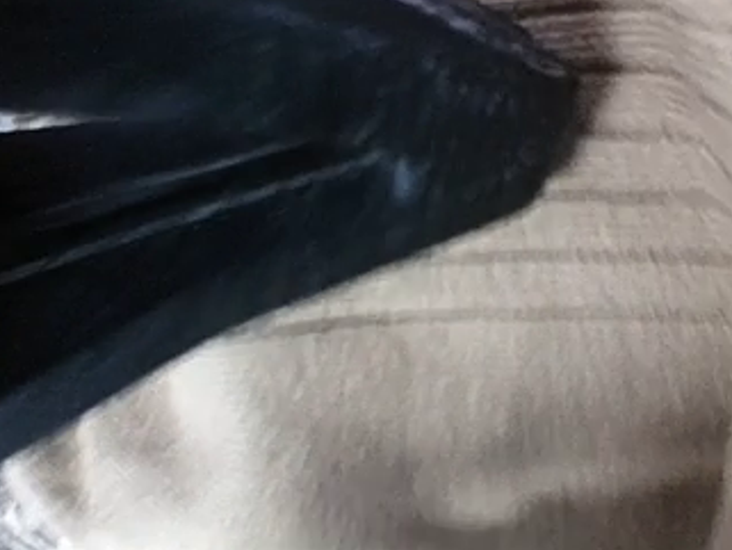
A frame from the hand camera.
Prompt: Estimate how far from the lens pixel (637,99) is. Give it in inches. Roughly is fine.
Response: Maybe 3 in.

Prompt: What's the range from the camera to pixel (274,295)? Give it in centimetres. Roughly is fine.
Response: I'd estimate 6 cm.

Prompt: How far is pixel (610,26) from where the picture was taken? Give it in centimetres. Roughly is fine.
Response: Around 8 cm.

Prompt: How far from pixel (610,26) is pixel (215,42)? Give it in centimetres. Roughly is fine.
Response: I'd say 5 cm.

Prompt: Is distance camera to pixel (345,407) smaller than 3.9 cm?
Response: no

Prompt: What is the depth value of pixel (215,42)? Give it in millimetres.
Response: The depth is 44 mm.

